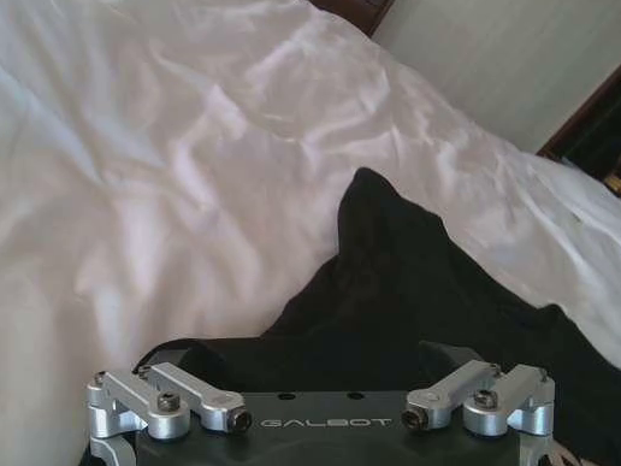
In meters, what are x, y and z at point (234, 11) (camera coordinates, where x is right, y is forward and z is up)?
(-0.122, 0.750, 0.350)

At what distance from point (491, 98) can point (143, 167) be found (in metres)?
3.588

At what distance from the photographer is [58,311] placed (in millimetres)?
191

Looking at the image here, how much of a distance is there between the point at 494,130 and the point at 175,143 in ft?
11.834

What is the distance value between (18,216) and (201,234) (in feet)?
0.321

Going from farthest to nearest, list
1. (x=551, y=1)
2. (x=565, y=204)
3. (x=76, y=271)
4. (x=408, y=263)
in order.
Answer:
(x=551, y=1), (x=565, y=204), (x=408, y=263), (x=76, y=271)

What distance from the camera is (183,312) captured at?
231 millimetres

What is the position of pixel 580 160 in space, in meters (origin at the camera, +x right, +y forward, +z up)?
(1.901, 3.448, 0.508)

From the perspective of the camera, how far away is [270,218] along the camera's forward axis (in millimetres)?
339

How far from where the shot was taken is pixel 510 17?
3220 mm

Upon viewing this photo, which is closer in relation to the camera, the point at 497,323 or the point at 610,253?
the point at 497,323

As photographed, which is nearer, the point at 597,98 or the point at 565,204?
the point at 565,204

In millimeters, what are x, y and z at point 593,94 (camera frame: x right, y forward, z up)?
(1930, 3346, 944)

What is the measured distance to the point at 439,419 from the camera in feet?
0.417

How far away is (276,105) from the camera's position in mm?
553

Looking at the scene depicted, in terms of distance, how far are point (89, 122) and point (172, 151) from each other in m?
0.057

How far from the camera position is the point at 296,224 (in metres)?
0.353

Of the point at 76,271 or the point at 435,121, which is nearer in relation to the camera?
the point at 76,271

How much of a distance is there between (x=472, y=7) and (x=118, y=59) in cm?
338.1

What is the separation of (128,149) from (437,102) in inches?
44.94

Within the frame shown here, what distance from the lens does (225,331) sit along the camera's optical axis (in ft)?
0.779

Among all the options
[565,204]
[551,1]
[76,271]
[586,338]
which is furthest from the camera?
[551,1]

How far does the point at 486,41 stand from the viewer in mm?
3302
